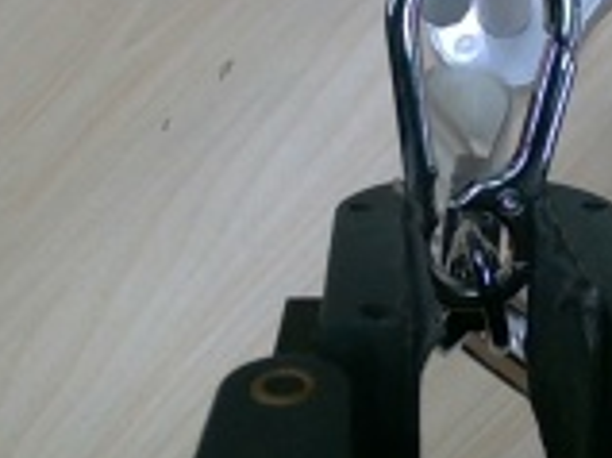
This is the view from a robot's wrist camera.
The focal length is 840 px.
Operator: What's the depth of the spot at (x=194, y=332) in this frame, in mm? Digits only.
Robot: 341
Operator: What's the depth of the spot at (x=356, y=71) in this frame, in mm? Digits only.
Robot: 325
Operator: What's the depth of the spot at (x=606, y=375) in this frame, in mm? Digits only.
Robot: 75
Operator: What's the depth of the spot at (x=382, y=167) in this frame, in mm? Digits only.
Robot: 323
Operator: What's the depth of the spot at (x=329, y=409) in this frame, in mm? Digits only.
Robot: 70
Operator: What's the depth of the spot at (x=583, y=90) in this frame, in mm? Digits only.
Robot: 303
